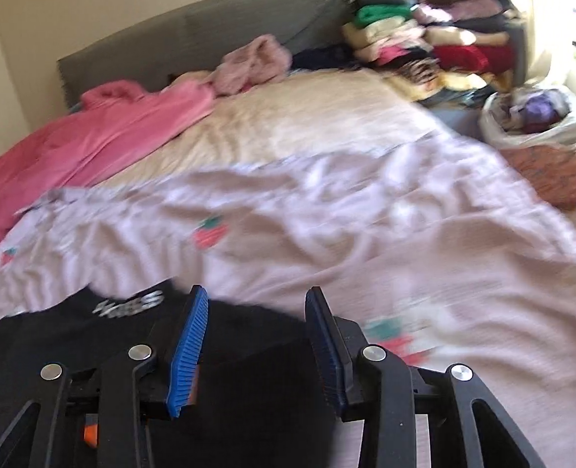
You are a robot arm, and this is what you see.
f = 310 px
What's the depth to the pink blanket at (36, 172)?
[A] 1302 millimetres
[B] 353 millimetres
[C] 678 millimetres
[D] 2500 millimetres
C
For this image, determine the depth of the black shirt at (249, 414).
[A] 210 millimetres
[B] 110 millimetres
A
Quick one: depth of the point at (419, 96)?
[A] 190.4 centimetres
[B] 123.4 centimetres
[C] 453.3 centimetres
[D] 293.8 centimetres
B
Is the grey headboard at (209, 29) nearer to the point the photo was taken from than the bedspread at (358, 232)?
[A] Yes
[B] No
B
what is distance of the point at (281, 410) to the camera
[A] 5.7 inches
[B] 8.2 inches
B
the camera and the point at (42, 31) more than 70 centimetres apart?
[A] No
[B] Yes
B
